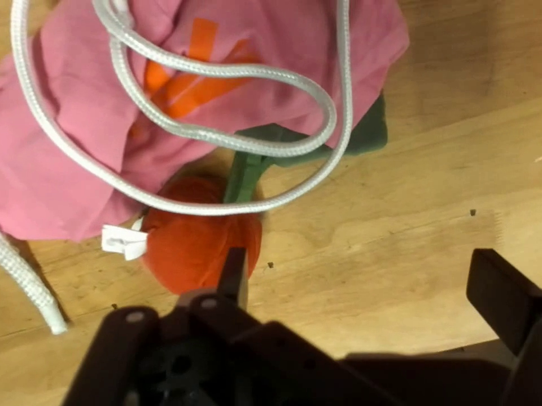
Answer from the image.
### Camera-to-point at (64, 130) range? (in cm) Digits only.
20.7

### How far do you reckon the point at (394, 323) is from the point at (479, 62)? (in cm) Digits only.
22.6

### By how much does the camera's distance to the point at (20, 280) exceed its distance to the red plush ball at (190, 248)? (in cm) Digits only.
9.0

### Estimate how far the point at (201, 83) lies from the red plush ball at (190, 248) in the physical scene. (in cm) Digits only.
9.4

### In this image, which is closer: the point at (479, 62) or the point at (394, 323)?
point at (479, 62)

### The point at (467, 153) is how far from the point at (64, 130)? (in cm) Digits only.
25.1

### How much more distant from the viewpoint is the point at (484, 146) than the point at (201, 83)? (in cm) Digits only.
8.6

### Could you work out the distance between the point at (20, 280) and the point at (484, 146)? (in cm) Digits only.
36.1

